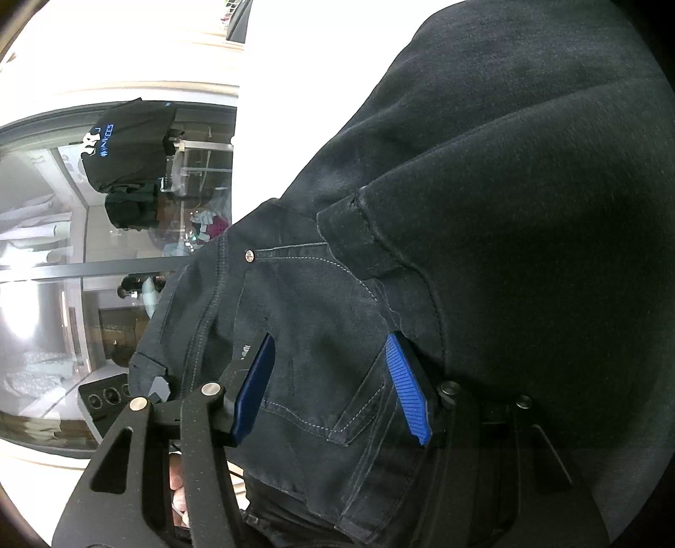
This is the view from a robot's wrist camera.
I'd like to know which is nearer the camera: the spot at pixel column 536, row 296 or the spot at pixel column 362, row 328. Use a full sentence. -> From the camera's viewpoint, the closer of the spot at pixel column 536, row 296 and the spot at pixel column 362, row 328 is the spot at pixel column 536, row 296.
I want the one farther from the camera, the jeans at column 506, row 211 or the spot at pixel column 193, row 78. Use a full sentence. -> Comparing the spot at pixel column 193, row 78 and the jeans at column 506, row 211, the more distant object is the spot at pixel column 193, row 78.
What distance separates the spot at pixel column 516, row 159 from the camera? Use a full sentence. -> In camera coordinates, the spot at pixel column 516, row 159 has a depth of 6.3 cm.
